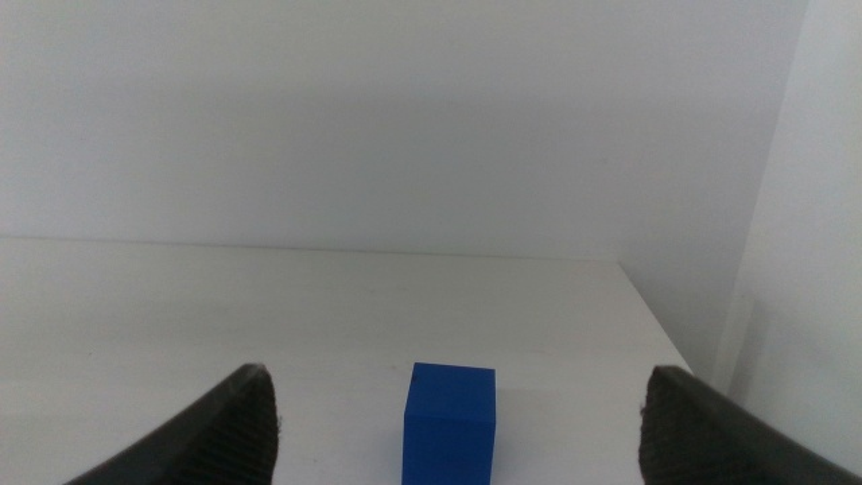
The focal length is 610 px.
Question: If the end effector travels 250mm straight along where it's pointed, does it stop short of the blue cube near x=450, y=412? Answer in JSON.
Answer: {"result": false}

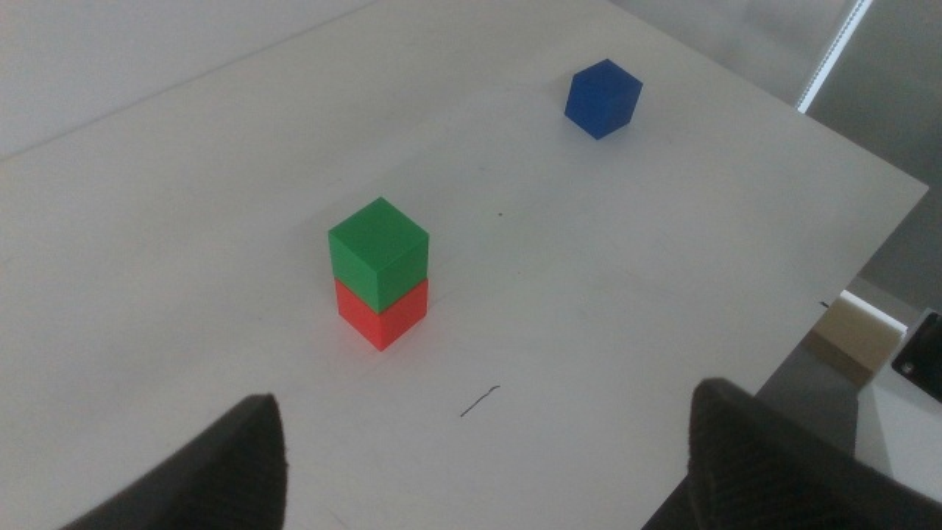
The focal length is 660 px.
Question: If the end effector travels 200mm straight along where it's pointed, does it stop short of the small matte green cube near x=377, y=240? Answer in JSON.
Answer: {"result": true}

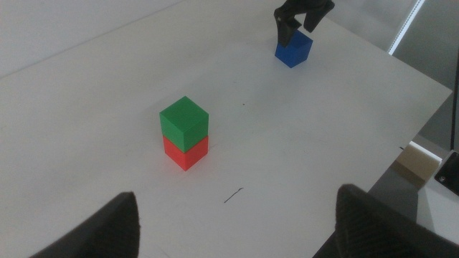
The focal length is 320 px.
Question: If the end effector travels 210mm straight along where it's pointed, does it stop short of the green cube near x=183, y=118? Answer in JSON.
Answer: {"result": true}

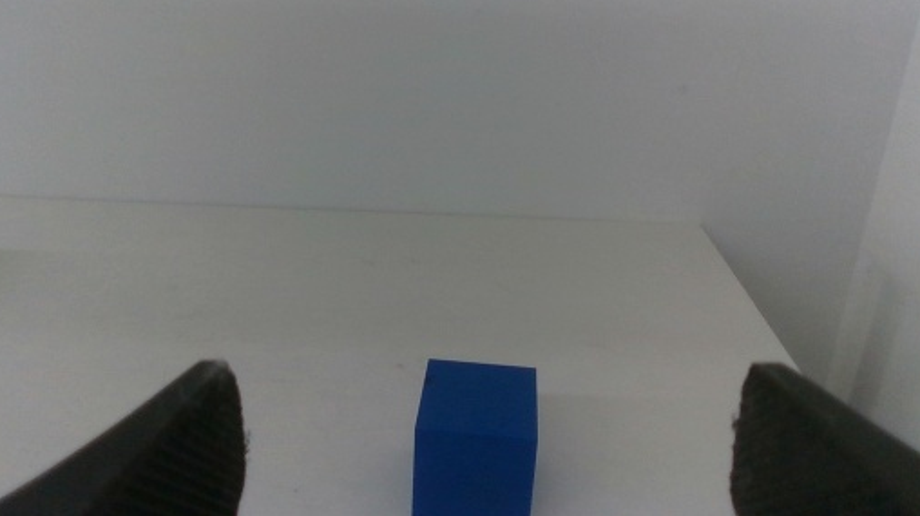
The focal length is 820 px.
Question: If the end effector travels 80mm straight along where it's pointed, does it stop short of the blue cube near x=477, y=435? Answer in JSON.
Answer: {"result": true}

